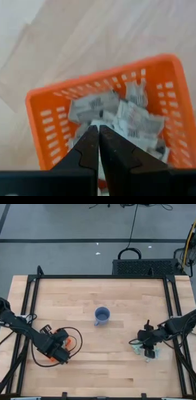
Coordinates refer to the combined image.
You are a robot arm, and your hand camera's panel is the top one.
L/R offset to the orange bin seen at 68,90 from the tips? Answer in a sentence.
The TCP must translate sideways to align with the orange bin seen at 68,90, by 2.0 cm left.
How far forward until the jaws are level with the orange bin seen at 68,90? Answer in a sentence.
The forward offset of the orange bin seen at 68,90 from the gripper's fingertips along the approach axis is 4.2 cm.
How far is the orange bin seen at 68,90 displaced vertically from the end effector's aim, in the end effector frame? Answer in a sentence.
In the wrist camera image, the vertical offset of the orange bin seen at 68,90 from the gripper's pointing line is 1.4 cm up.
